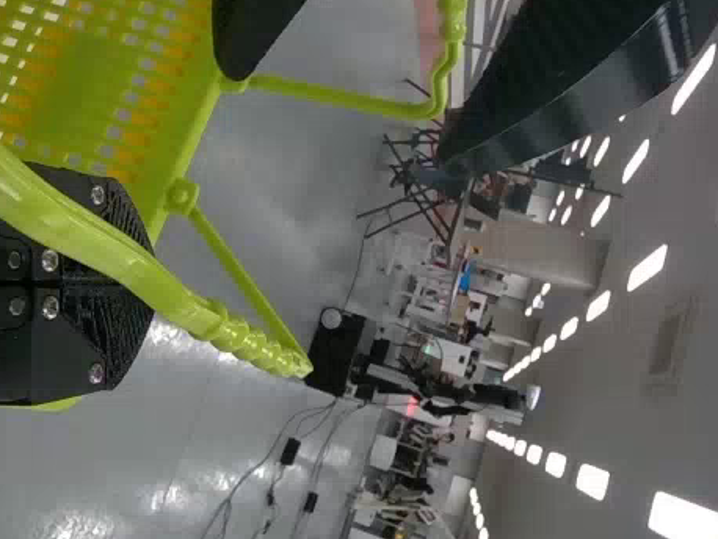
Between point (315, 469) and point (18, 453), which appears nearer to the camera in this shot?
point (18, 453)

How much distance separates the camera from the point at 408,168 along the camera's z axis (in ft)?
15.85

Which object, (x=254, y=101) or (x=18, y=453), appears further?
(x=254, y=101)

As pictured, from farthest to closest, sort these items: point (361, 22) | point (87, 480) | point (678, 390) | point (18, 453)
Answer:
point (678, 390)
point (361, 22)
point (87, 480)
point (18, 453)

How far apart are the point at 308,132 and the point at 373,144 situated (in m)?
1.43

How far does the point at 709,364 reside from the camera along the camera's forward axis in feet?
14.08

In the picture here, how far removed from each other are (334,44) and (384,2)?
89.1 centimetres

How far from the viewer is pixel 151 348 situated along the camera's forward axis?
2.27 meters

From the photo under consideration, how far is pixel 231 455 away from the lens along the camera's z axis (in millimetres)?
3444

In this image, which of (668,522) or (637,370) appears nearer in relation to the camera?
(668,522)

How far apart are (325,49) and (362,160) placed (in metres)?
1.23

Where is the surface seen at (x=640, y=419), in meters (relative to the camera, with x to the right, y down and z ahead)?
(2.479, 1.325, 5.380)

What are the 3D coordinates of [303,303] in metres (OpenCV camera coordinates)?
(-0.354, 0.216, 3.943)

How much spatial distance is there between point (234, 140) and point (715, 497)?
11.205ft

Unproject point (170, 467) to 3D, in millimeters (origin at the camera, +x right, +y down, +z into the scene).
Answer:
(-833, 878, 2708)

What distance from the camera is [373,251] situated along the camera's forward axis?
5.56m

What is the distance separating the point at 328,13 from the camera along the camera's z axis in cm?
317.6

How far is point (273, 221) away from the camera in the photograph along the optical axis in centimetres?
310.0

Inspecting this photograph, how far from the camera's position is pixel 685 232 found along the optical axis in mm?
5735

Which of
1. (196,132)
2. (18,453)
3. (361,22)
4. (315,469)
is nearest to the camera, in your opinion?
(196,132)

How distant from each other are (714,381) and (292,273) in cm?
292.8

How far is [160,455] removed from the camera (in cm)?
258.8

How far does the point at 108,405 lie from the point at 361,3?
8.740 ft
